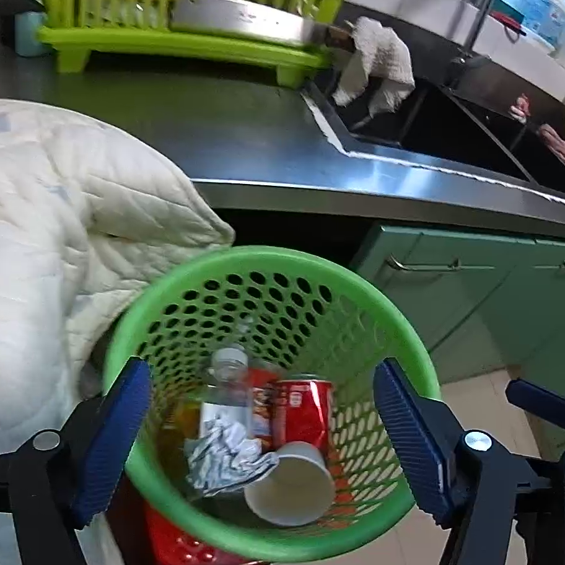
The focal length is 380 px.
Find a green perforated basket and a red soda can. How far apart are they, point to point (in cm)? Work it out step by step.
Green perforated basket: pixel (391, 315), depth ≈ 34.4 cm
Red soda can: pixel (306, 413), depth ≈ 37.7 cm
Gap in the image plane ≈ 13.2 cm
Depth gap = 37.7 - 34.4 = 3.3 cm
Total distance = √(gap in the image plane² + depth gap²) = √(13.2² + 3.3²) = 13.6 cm
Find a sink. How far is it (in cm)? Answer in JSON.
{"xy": [439, 125], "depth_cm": 58.1}
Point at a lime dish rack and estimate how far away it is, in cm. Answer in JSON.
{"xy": [161, 48], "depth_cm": 40.7}
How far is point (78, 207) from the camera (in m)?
0.273
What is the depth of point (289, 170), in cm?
35.3
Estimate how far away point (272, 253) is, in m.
0.357
